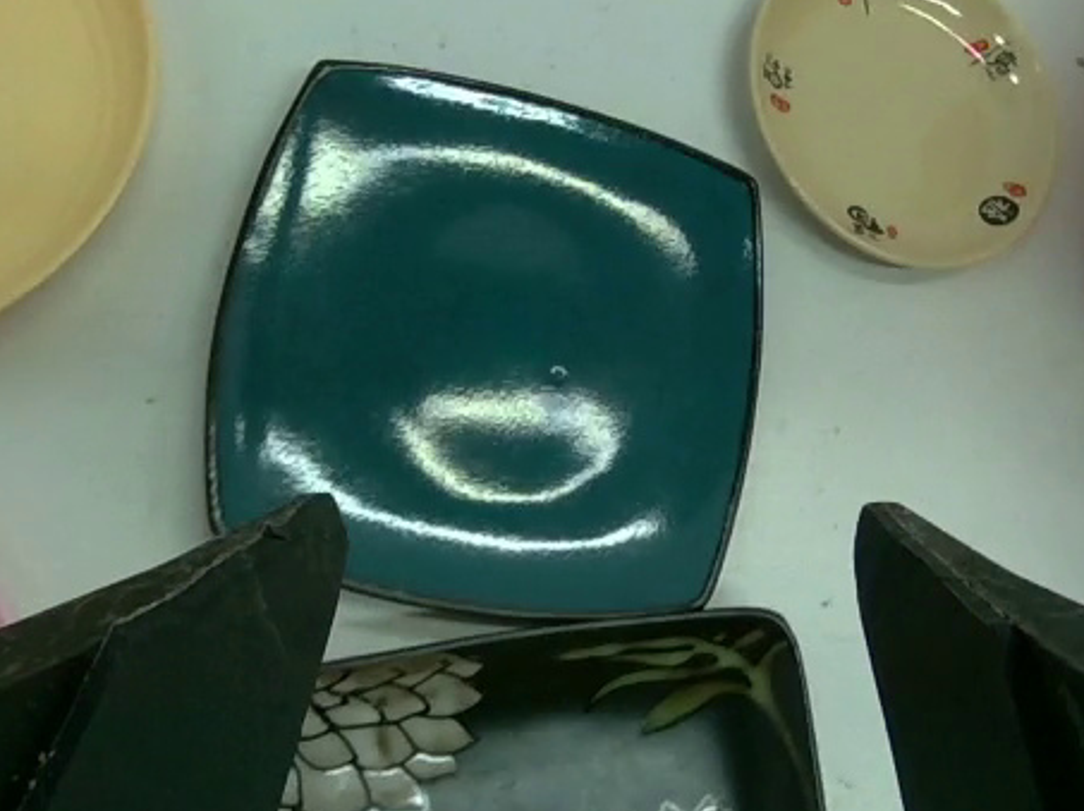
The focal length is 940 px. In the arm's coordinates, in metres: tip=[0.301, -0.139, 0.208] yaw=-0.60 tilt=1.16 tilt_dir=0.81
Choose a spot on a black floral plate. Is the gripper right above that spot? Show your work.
Black floral plate: at (585, 802)
Going straight down, the gripper lands at: (438, 585)
Error right in the picture: about 0.054 m
Error up in the picture: about -0.071 m
Picture right, in the arm's axes = (cos(yaw), sin(yaw)) = (cos(-0.60), sin(-0.60)) = (0.825, -0.565)
Picture up, in the arm's axes = (-sin(yaw), cos(yaw)) = (0.565, 0.825)
Move = error right * picture right + error up * picture up = 0.054 * (0.825, -0.565) + (-0.071) * (0.565, 0.825) = (0.004, -0.089) m
Goal = tip + move = (0.301, -0.139) + (0.004, -0.089) = (0.305, -0.228) m
Length of the move = sqrt(0.004^2 + (-0.089)^2) = 0.089 m
Lined up (within 0.02 m)? 0.089 >= 0.02, so no
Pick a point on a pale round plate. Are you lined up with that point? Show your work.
Pale round plate: at (903, 101)
Going straight down, the gripper lands at: (438, 585)
Error right in the picture: about 0.194 m
Error up in the picture: about 0.216 m
Picture right, in the arm's axes = (cos(yaw), sin(yaw)) = (cos(-0.60), sin(-0.60)) = (0.825, -0.565)
Picture up, in the arm's axes = (-sin(yaw), cos(yaw)) = (0.565, 0.825)
Move = error right * picture right + error up * picture up = 0.194 * (0.825, -0.565) + 0.216 * (0.565, 0.825) = (0.282, 0.069) m
Goal = tip + move = (0.301, -0.139) + (0.282, 0.069) = (0.583, -0.070) m
Length of the move = sqrt(0.282^2 + 0.069^2) = 0.290 m
Lined up (within 0.02 m)? 0.290 >= 0.02, so no
